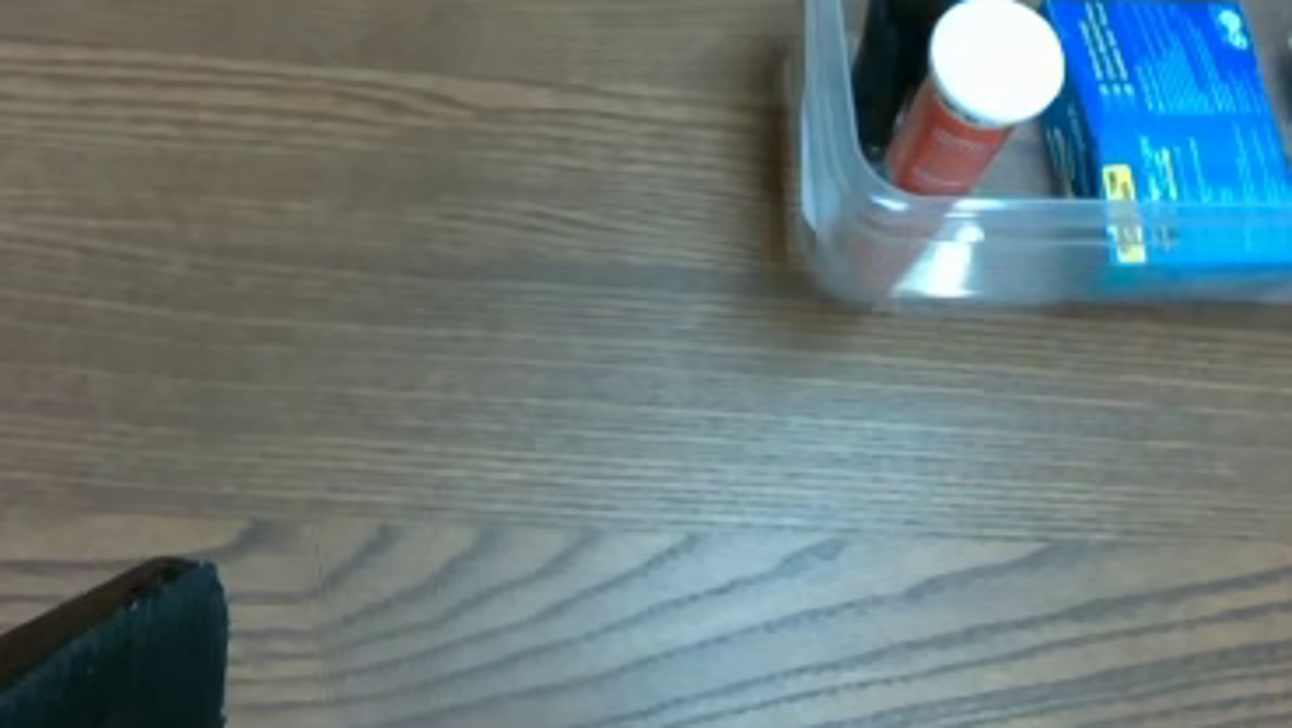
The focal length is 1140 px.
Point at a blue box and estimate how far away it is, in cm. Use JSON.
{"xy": [1160, 117], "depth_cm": 40.5}
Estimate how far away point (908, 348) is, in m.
0.393
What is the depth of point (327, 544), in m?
0.338
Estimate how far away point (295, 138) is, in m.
0.390
